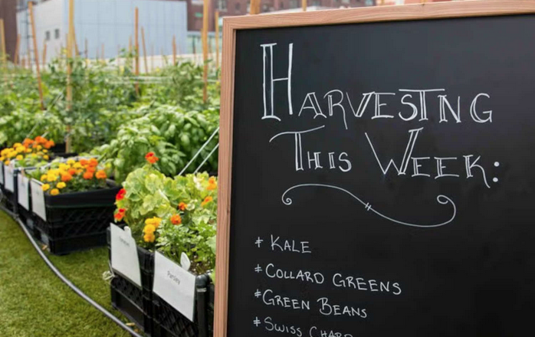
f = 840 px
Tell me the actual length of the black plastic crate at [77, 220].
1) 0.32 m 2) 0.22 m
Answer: 1)
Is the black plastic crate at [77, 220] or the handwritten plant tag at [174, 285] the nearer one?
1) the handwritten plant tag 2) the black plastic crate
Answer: 1)
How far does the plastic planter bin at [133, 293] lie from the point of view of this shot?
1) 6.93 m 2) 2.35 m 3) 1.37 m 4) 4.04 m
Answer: 2)
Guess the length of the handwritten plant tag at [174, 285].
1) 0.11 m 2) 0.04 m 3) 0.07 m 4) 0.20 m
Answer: 4)
